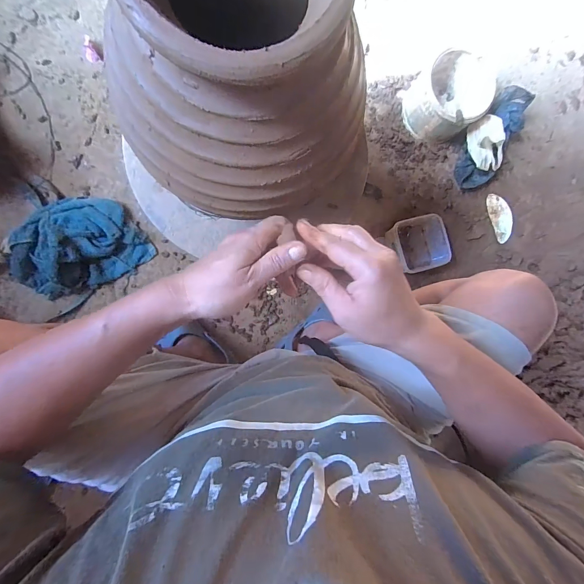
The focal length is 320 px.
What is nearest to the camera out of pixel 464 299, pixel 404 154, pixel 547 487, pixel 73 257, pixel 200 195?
pixel 547 487

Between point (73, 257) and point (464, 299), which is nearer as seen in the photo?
point (464, 299)

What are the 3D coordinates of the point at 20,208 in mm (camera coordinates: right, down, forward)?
(-605, -186, 750)

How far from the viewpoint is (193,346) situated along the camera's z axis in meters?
0.689

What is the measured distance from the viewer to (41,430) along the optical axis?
289 mm

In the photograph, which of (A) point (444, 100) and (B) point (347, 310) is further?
(A) point (444, 100)

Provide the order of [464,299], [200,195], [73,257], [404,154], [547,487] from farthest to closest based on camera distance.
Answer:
[404,154], [73,257], [464,299], [200,195], [547,487]

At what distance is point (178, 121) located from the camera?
0.938ft

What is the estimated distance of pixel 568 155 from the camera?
0.877m

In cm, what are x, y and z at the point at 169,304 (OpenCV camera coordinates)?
(-10.6, 1.1, 28.5)

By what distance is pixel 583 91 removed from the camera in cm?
88.5

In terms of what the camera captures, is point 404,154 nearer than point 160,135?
No

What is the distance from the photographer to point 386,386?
0.475 meters

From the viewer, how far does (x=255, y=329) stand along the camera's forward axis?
80.7 cm

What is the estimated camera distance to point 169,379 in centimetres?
44.7

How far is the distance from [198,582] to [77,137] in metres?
0.900

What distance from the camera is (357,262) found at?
28.5 cm

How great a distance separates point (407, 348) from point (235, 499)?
0.643ft

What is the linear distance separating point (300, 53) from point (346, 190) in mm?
326

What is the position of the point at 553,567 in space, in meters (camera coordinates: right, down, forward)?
(0.154, 0.163, 0.177)

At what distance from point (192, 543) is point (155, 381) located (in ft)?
0.902

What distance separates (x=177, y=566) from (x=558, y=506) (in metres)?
0.271

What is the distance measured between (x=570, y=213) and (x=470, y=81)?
479mm
